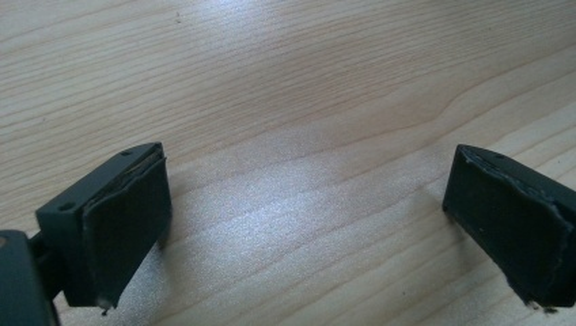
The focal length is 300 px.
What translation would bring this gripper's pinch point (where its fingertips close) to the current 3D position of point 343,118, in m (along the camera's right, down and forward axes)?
(0.011, -0.019, 0.003)

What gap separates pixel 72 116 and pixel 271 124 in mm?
75

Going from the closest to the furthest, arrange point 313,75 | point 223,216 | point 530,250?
point 530,250 → point 223,216 → point 313,75

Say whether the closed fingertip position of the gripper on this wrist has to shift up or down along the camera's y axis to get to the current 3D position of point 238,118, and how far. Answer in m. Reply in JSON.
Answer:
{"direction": "up", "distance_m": 0.019}

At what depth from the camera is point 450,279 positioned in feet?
0.309

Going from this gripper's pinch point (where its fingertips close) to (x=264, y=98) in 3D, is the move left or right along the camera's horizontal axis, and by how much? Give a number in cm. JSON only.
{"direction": "left", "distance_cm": 1.9}

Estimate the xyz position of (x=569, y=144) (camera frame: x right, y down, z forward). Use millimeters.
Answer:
(109, -7, 113)

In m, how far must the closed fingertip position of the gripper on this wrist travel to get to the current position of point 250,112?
0.033

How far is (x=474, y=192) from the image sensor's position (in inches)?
3.13

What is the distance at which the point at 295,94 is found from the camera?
11.8 centimetres

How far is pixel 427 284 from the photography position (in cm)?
9.3

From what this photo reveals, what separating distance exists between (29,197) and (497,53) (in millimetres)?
192

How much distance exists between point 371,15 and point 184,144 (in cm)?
10.1

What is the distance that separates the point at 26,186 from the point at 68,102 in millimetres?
34

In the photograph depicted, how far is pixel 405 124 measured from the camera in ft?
0.375

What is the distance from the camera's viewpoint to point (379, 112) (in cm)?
11.6

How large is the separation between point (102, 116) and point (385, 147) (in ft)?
0.352

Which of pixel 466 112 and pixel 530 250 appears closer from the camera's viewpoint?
pixel 530 250

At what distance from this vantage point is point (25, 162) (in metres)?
0.103

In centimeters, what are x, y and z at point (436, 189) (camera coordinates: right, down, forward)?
(5.3, 0.9, 10.5)

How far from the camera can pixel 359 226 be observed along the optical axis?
99 millimetres

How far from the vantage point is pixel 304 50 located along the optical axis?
0.413 ft

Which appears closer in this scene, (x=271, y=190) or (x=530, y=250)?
(x=530, y=250)

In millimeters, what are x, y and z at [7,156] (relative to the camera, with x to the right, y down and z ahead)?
(-99, -2, 104)

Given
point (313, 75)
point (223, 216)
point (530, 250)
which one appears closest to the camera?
point (530, 250)

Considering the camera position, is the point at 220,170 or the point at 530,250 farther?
the point at 220,170

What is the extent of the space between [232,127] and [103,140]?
0.155 feet
